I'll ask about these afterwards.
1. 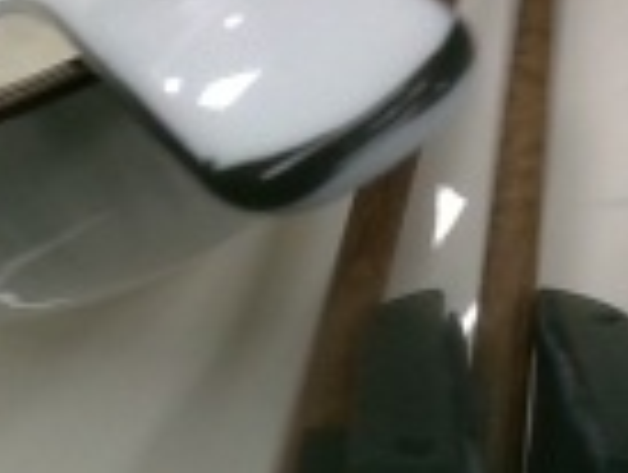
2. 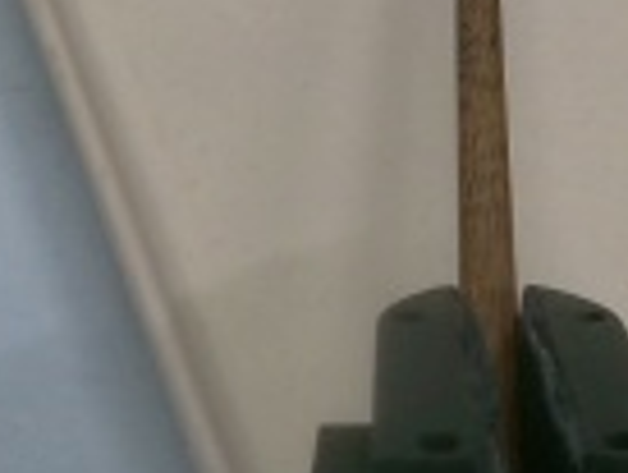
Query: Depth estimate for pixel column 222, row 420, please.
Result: roughly 12.8 cm
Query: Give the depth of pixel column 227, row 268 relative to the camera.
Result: roughly 13.9 cm
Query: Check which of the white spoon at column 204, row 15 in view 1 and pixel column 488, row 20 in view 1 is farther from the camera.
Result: pixel column 488, row 20 in view 1
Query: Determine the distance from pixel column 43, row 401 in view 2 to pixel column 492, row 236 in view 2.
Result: roughly 6.1 cm
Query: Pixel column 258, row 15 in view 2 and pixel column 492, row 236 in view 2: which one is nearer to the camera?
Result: pixel column 492, row 236 in view 2
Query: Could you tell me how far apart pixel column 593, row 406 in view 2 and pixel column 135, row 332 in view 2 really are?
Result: roughly 7.2 cm
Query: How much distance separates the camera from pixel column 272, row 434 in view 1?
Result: roughly 13.3 cm
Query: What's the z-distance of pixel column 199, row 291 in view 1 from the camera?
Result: roughly 14.6 cm
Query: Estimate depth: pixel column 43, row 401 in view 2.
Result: roughly 12.9 cm
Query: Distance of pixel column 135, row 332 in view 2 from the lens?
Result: roughly 13.6 cm
